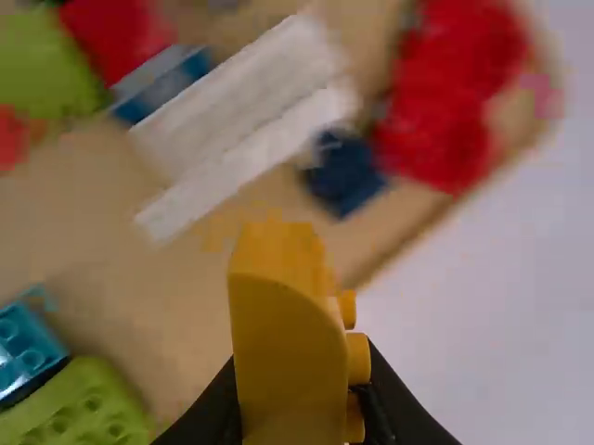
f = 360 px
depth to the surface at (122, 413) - 17 cm.
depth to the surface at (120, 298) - 18 cm.
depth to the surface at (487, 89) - 17 cm.
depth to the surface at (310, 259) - 7 cm.
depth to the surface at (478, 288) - 22 cm.
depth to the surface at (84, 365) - 16 cm.
